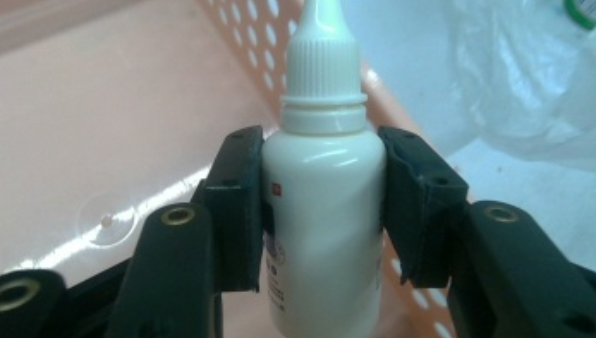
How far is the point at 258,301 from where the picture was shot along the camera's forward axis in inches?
6.50

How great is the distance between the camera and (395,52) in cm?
21.8

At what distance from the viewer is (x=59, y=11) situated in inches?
8.27

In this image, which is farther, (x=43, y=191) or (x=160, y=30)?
(x=160, y=30)

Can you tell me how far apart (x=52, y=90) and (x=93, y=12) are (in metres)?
0.052

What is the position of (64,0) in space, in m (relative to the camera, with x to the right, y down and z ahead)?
(-0.131, -0.094, 0.211)

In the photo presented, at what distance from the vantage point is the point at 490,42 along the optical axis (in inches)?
8.80

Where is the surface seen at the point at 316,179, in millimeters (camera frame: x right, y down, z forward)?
(4, 2, 75)

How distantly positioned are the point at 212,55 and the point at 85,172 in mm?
89

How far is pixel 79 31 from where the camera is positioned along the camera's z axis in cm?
20.7

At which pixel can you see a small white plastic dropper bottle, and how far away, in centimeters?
(325, 208), 7.7 centimeters

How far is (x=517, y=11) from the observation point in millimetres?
232

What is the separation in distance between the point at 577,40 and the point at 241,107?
21.0 centimetres

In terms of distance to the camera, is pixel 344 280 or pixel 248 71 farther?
pixel 248 71

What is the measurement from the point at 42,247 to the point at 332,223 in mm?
152

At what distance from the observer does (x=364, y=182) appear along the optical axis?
7.7cm

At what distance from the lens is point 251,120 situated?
19.5 centimetres

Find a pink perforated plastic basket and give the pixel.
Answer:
(66, 138)
